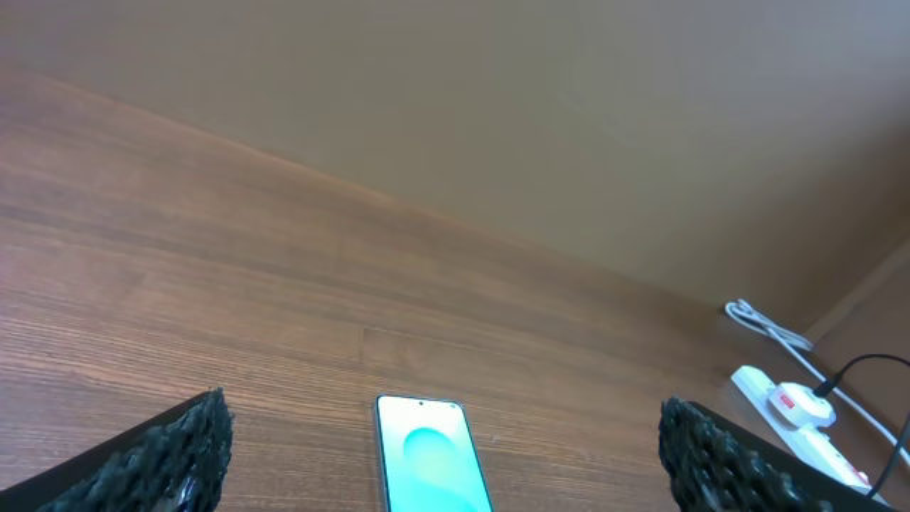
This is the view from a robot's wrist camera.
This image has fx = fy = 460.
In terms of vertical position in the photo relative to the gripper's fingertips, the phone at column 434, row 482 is further down.
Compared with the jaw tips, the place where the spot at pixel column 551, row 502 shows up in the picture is lower.
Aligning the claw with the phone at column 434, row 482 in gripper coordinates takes 1.3 centimeters left and 18.0 centimeters down.
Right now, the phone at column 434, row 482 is 21.9 centimeters from the gripper tips.
